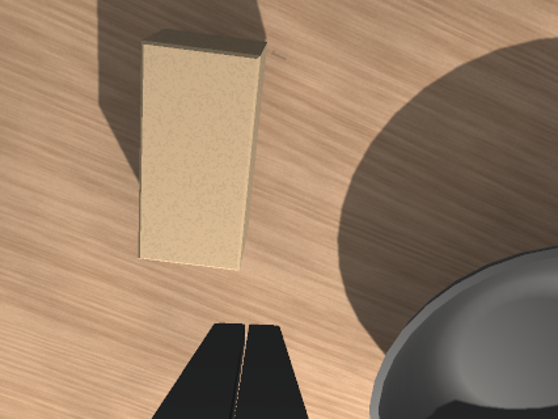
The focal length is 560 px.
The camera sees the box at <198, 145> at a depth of 15.5 centimetres.
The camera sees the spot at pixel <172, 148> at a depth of 15.5 centimetres.
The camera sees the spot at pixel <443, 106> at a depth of 17.2 centimetres.
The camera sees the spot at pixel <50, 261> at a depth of 20.4 centimetres.
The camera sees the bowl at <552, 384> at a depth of 21.0 centimetres.
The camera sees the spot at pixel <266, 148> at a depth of 18.1 centimetres.
